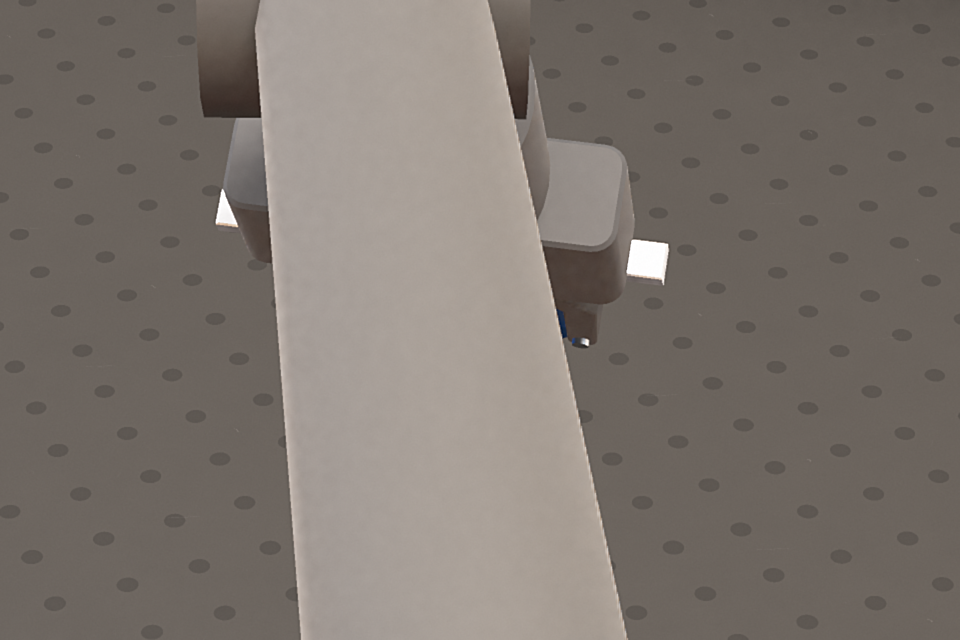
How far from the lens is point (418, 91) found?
2.319ft

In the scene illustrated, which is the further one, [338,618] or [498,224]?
[498,224]

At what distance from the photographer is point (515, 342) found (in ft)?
2.054

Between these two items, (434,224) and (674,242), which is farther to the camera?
(674,242)

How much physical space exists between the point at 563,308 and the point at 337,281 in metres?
0.345

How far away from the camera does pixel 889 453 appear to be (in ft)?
8.775

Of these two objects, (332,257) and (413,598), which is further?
(332,257)

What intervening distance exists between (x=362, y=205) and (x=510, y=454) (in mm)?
92

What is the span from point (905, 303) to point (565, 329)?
1.818 m

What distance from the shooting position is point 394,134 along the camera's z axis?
2.264ft

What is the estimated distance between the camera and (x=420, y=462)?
0.584 meters

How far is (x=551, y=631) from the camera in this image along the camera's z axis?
1.787ft

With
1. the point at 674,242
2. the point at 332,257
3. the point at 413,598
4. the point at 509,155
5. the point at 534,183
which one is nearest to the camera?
the point at 413,598

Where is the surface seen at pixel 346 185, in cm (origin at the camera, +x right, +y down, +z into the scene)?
(-2.3, -2.3, 67.8)

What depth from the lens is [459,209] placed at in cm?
66.5

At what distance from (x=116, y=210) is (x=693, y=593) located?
1.934ft

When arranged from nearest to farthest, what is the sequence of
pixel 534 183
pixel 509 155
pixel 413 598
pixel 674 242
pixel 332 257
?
1. pixel 413 598
2. pixel 332 257
3. pixel 509 155
4. pixel 534 183
5. pixel 674 242

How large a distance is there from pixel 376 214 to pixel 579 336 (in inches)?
13.88

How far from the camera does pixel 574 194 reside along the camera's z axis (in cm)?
94.0

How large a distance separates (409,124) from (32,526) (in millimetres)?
1938

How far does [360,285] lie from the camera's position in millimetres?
643

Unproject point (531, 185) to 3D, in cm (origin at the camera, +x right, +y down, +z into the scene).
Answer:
(1.2, -3.2, 91.4)

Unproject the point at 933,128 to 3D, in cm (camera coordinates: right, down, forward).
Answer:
(34.9, -14.7, 298.7)
